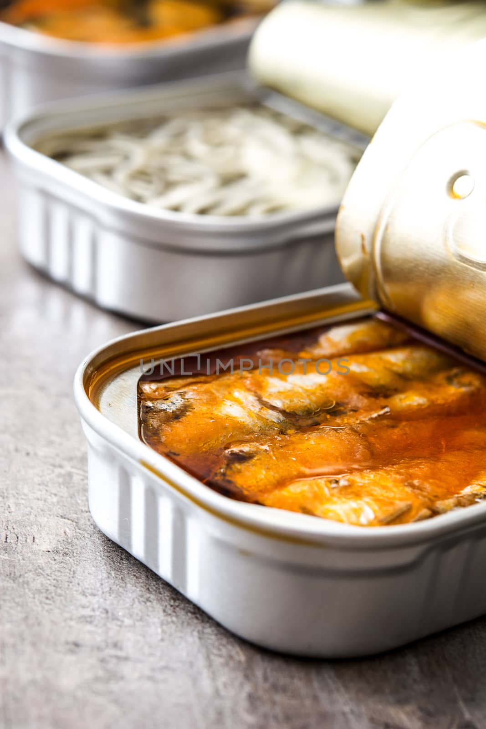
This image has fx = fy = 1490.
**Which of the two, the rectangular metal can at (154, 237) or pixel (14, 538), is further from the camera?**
rectangular metal can at (154, 237)

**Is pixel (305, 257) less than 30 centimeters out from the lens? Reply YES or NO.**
NO.

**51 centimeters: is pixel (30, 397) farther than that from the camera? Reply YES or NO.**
NO.

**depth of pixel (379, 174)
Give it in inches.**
13.6

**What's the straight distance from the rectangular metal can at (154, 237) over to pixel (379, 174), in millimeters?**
72

